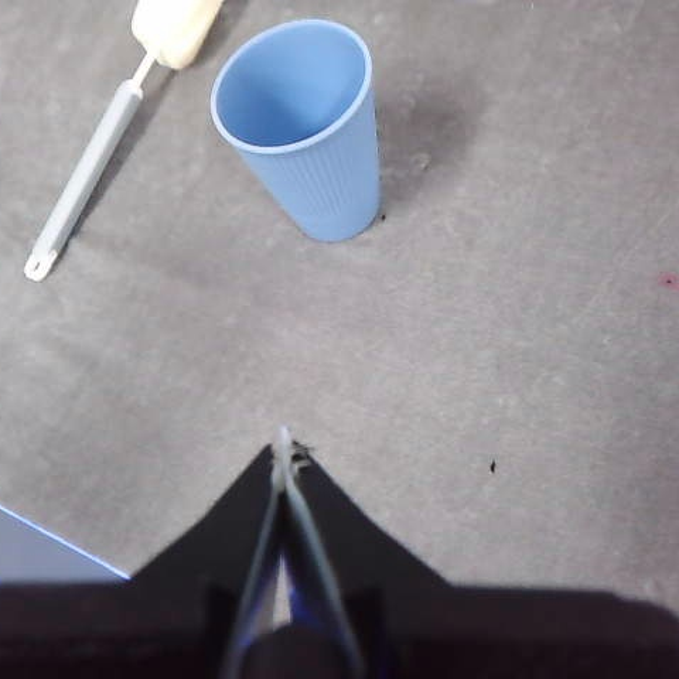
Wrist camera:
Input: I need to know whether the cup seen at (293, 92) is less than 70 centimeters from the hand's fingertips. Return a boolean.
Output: true
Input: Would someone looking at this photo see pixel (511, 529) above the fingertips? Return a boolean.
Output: false
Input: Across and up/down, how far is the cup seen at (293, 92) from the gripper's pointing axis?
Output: right by 0.6 centimeters and up by 7.1 centimeters
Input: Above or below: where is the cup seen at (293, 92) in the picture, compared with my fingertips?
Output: above
